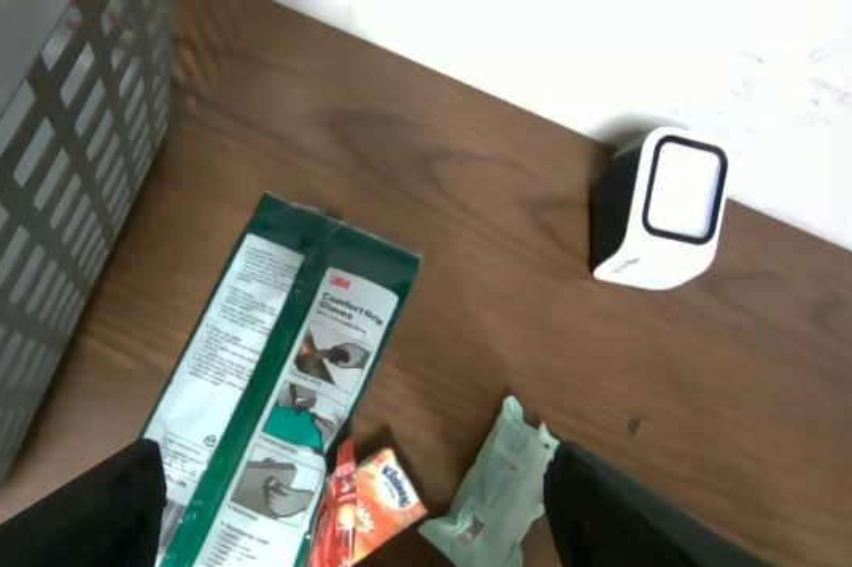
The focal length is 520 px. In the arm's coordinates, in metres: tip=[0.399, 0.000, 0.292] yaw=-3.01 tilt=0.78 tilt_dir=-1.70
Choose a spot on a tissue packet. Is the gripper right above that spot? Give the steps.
Tissue packet: at (477, 534)
Spot straight below the gripper: (252, 449)
Offset right in the image ≈ 0.159 m
Offset up in the image ≈ -0.057 m
Image right, in the arm's axes = (cos(yaw), sin(yaw)) = (cos(-3.01), sin(-3.01)) = (-0.991, -0.131)
Image up, in the arm's axes = (-sin(yaw), cos(yaw)) = (0.131, -0.991)
Move = offset right × image right + offset up × image up = 0.159 × (-0.991, -0.131) + (-0.057) × (0.131, -0.991) = (-0.165, 0.036) m
Target = tip + move = (0.399, 0.000) + (-0.165, 0.036) = (0.234, 0.036) m
Distance to move = √((-0.165)² + 0.036²) = 0.169 m
Lined up (within 0.02 m)? 0.169 ≥ 0.02, so no
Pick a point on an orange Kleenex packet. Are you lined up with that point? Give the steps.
Orange Kleenex packet: at (388, 509)
Spot straight below the gripper: (252, 449)
Offset right in the image ≈ 0.095 m
Offset up in the image ≈ -0.039 m
Image right, in the arm's axes = (cos(yaw), sin(yaw)) = (cos(-3.01), sin(-3.01)) = (-0.991, -0.131)
Image up, in the arm's axes = (-sin(yaw), cos(yaw)) = (0.131, -0.991)
Move = offset right × image right + offset up × image up = 0.095 × (-0.991, -0.131) + (-0.039) × (0.131, -0.991) = (-0.099, 0.026) m
Target = tip + move = (0.399, 0.000) + (-0.099, 0.026) = (0.300, 0.026) m
Distance to move = √((-0.099)² + 0.026²) = 0.102 m
Lined up (within 0.02 m)? 0.102 ≥ 0.02, so no
